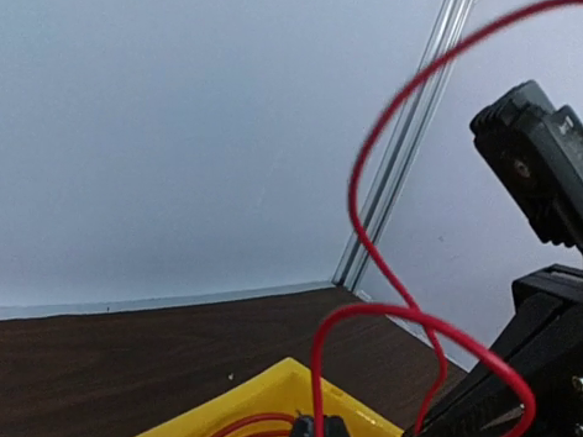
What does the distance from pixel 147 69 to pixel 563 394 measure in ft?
1.07

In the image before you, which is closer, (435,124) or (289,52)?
(289,52)

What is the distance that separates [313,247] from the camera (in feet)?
1.78

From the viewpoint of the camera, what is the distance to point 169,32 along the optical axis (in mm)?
295

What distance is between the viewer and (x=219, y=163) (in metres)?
0.38

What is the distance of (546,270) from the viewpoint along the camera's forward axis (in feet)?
0.56

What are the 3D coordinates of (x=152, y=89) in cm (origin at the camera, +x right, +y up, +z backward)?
(-11.1, 10.2, -30.8)

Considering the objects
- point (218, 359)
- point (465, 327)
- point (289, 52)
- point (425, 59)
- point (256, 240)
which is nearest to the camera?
point (218, 359)

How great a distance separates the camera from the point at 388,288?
1.883 feet

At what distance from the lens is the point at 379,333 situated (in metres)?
0.46

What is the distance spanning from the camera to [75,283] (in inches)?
12.89

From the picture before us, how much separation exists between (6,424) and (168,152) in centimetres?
24.4

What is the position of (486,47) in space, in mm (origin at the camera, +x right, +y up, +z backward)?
(262, 234, -490)

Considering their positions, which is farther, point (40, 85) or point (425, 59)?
point (425, 59)

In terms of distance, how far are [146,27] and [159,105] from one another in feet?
0.21

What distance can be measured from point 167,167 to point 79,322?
14.9 cm

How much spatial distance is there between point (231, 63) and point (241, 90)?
0.03m

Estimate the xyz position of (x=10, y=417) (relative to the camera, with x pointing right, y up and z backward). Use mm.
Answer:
(-164, -114, -185)

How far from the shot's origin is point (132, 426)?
8.78 inches

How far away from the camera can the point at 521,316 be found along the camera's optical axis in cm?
14.3

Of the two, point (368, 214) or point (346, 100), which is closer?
point (346, 100)

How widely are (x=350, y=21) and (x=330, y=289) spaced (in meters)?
0.33

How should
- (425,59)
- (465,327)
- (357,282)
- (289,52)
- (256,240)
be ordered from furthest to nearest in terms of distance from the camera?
(357,282) → (425,59) → (465,327) → (256,240) → (289,52)
